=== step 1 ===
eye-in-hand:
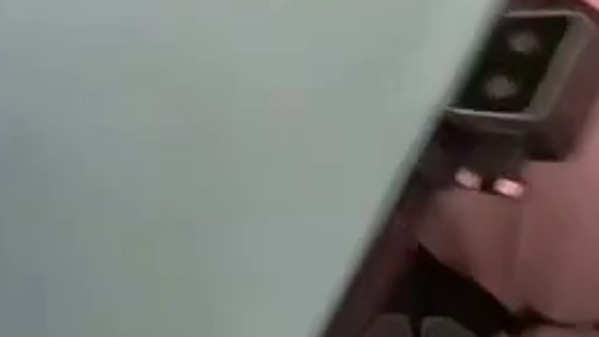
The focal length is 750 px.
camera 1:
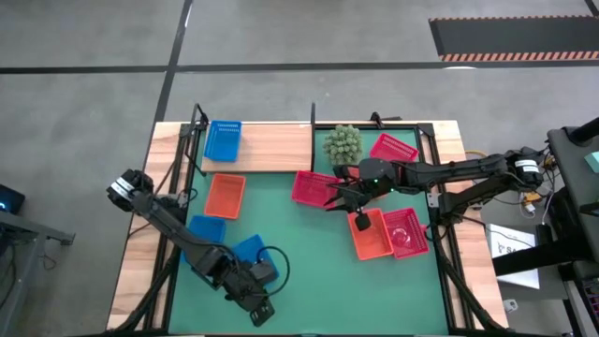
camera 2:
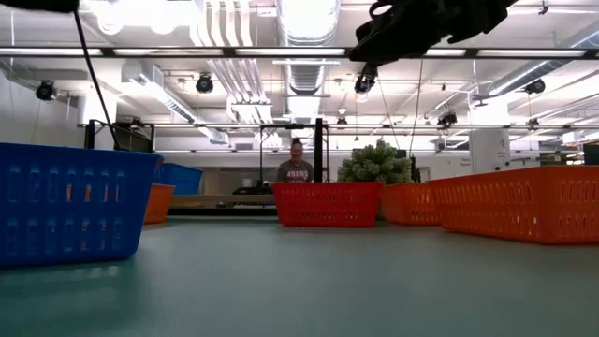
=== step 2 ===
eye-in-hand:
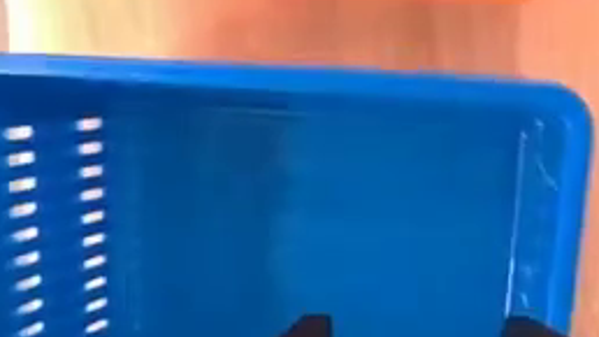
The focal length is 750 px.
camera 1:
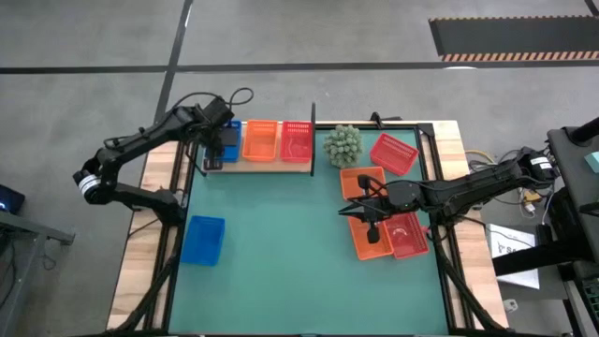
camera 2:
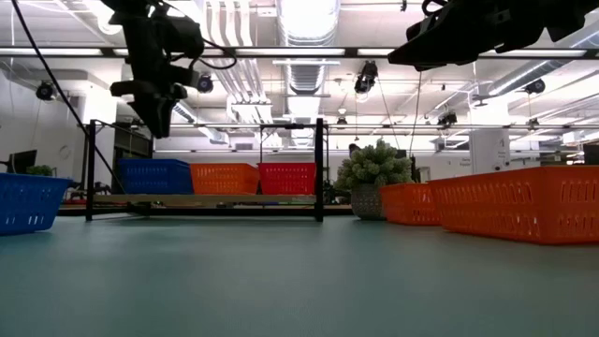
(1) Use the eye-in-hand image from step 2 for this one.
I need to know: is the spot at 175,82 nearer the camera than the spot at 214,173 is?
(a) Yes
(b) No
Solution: (a)
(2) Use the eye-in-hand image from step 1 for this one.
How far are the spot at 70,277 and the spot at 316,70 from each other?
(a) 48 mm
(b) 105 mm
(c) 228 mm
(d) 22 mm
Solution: (b)
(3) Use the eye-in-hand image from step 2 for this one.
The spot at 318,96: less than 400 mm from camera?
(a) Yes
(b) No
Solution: (a)
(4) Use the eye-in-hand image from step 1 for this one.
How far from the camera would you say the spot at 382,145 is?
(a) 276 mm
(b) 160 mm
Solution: (a)
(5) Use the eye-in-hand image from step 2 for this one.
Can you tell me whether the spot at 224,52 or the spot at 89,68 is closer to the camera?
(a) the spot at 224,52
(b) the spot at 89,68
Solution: (b)
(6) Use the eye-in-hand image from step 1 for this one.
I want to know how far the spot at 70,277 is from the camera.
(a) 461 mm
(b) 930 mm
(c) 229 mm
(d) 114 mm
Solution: (c)
